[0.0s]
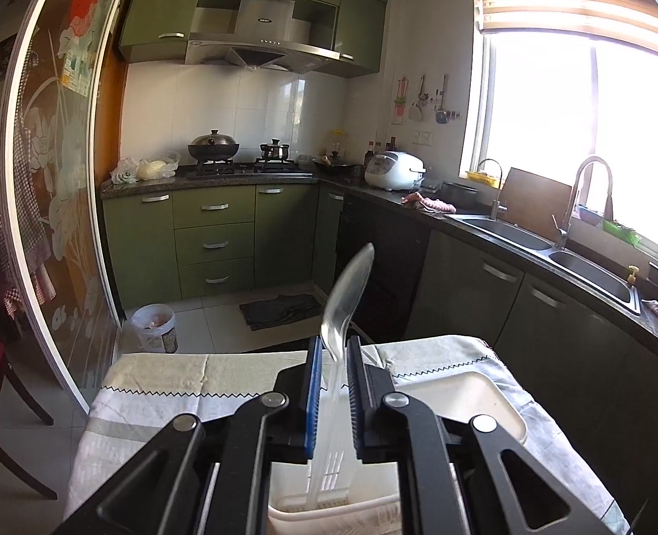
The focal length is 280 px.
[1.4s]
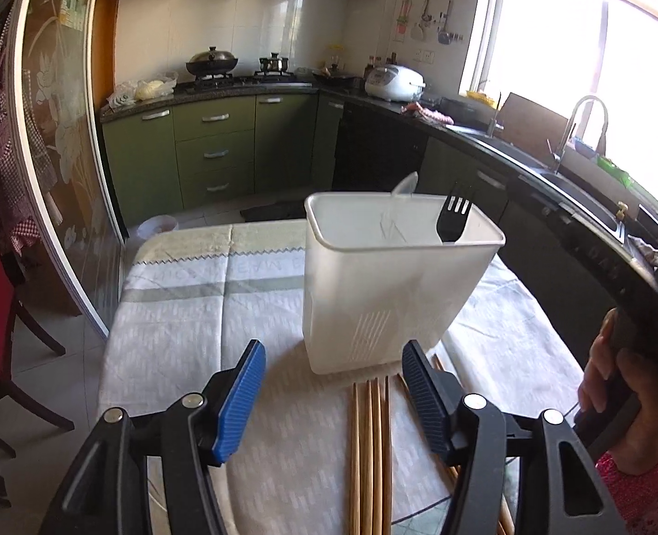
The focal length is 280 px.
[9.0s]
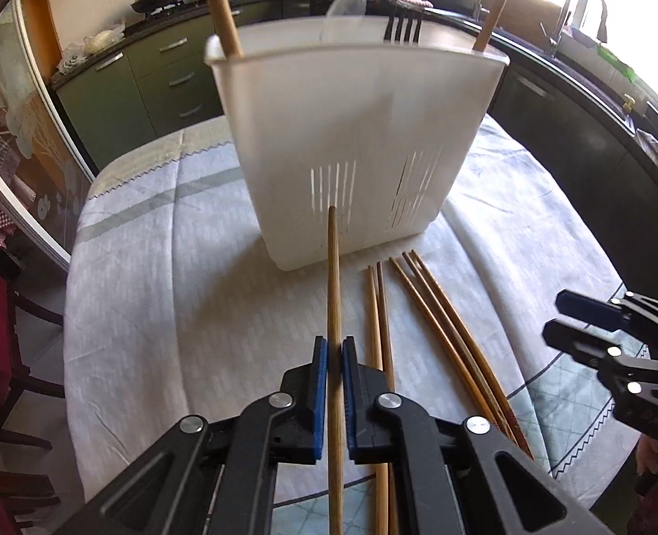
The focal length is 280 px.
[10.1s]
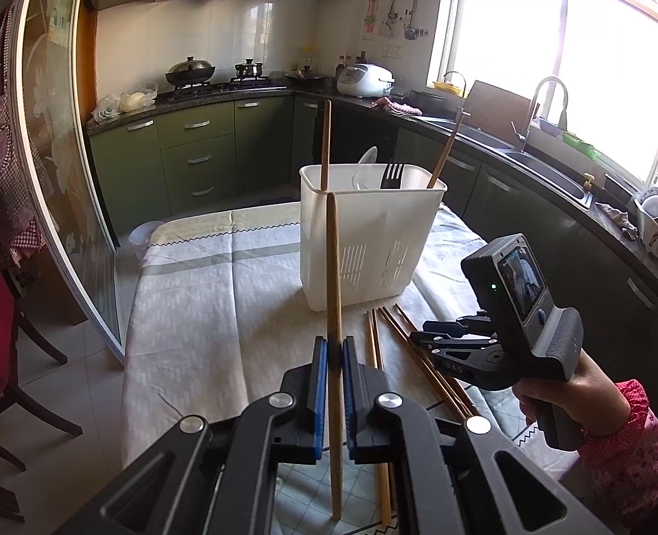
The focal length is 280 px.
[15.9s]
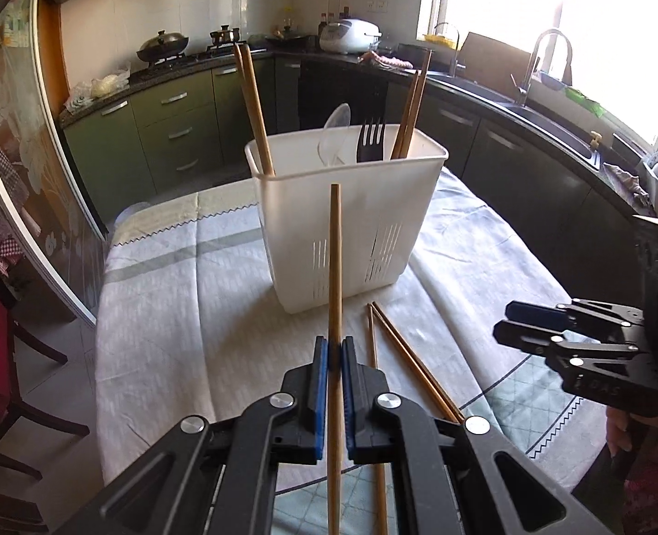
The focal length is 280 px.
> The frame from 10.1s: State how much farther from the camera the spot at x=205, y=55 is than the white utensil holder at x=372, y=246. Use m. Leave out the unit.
1.18
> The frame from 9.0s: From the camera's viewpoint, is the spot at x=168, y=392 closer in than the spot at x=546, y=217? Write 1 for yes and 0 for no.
1
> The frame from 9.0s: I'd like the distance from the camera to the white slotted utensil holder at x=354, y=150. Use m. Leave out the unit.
0.13
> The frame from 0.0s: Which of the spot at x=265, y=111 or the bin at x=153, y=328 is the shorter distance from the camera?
bin at x=153, y=328
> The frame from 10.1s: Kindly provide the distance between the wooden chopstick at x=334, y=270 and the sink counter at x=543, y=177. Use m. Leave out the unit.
0.98
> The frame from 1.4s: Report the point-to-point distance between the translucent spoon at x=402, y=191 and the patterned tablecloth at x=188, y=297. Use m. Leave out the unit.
0.27
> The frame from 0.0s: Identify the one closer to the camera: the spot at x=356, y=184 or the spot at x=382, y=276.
spot at x=382, y=276
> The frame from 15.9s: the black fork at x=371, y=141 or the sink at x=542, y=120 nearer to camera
black fork
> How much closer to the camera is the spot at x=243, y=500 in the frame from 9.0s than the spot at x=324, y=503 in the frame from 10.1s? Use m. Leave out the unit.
0.13
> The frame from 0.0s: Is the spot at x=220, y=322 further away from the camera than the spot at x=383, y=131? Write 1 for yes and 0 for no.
0
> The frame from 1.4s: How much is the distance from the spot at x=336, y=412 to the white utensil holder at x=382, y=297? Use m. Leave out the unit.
0.12
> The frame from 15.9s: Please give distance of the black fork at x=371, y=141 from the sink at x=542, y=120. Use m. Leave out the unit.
1.13
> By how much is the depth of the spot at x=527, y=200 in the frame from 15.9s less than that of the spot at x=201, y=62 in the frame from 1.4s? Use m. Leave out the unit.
0.47
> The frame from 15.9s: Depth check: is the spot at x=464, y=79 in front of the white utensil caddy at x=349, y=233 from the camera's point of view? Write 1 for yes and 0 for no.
0
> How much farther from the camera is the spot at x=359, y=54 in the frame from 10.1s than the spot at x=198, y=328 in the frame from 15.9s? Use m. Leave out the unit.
1.33
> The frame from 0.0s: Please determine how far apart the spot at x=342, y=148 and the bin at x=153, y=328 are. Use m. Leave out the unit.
1.85
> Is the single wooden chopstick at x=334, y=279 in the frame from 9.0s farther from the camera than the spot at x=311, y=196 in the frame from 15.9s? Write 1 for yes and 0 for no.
0
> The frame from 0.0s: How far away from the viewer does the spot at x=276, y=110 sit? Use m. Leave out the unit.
1.88
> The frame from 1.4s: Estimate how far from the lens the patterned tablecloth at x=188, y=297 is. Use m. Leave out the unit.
0.31
